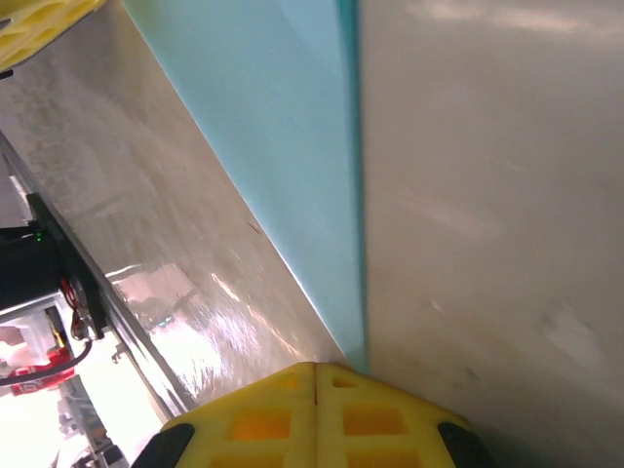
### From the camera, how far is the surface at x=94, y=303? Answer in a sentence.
In this image, the depth of the surface at x=94, y=303 is roughly 32.4 cm.

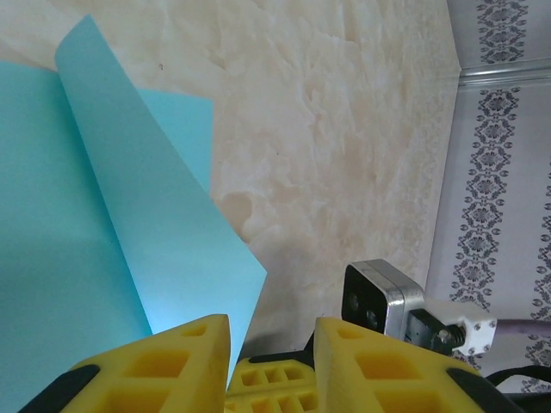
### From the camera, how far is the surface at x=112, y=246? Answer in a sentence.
In this image, the depth of the surface at x=112, y=246 is roughly 13.0 cm.

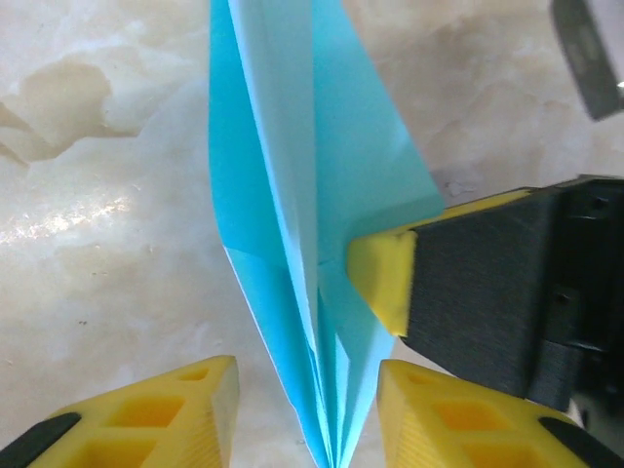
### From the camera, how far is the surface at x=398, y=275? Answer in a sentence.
In this image, the depth of the surface at x=398, y=275 is roughly 11.3 cm.

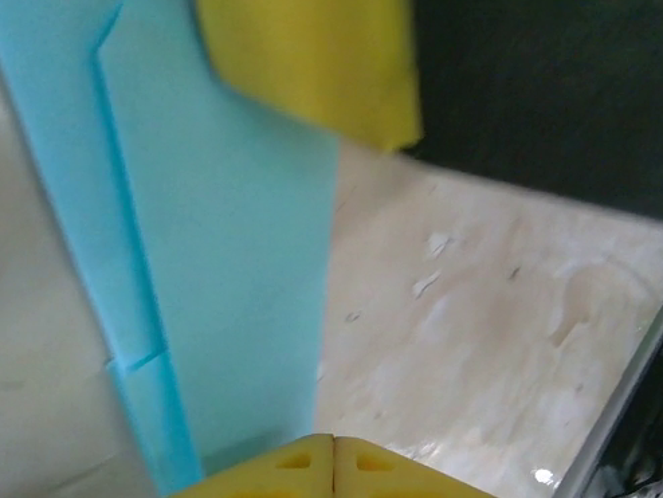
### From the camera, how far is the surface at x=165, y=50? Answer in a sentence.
In this image, the depth of the surface at x=165, y=50 is roughly 7.9 cm.

